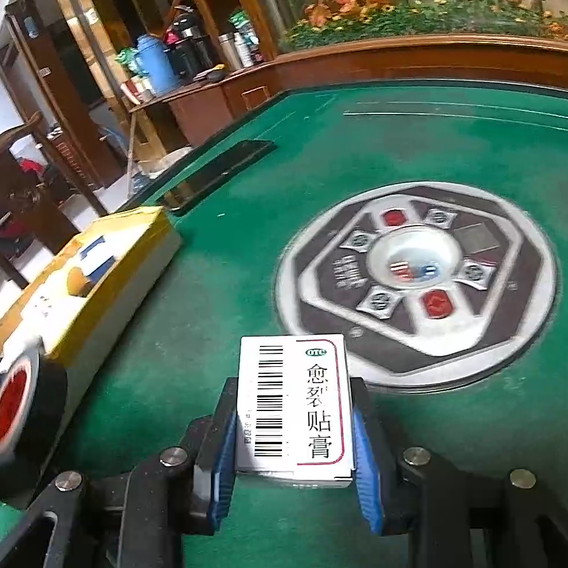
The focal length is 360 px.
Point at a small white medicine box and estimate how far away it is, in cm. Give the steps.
Position in the image: (294, 406)
Edge pixels: (236, 410), (352, 410)
Size in pixels = 352 - 236 = 116 px
Real size ≈ 3.5 cm
Distance from the camera = focal length * real size / size in pixels = 360 * 3.5 / 116 = 10.9 cm
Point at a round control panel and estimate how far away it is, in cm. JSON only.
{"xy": [416, 281], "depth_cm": 21.4}
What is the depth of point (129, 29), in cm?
155.6
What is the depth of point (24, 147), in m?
3.350
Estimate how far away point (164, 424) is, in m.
0.198
